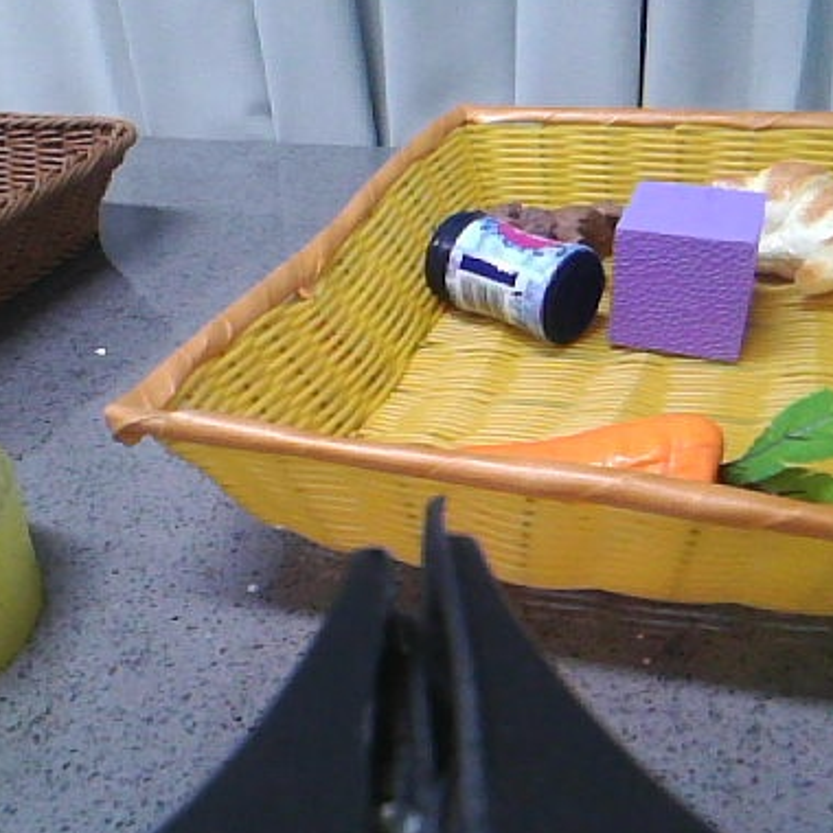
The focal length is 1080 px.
Which half of the photo, right or left, would you crop off to keep the croissant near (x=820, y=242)?
left

When passing the croissant over to the purple block near (x=689, y=237), does the object travel rightward in the photo?
no

To set a cup down right next to the purple block near (x=689, y=237), which side of the image should it go on, right or left?
right

